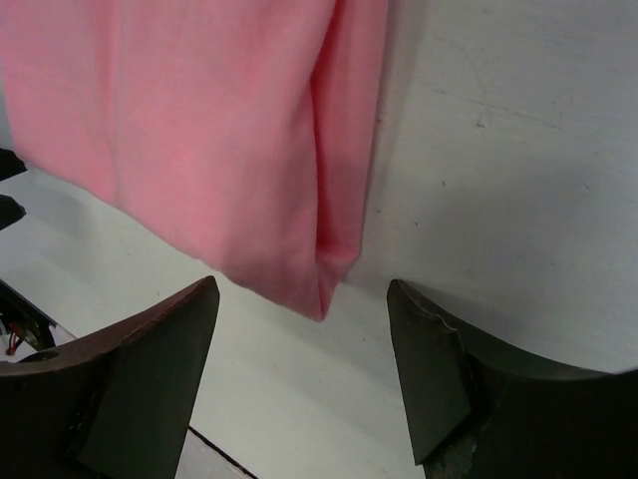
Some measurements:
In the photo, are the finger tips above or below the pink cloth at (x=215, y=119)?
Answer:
below
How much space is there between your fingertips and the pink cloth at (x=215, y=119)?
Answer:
69 millimetres
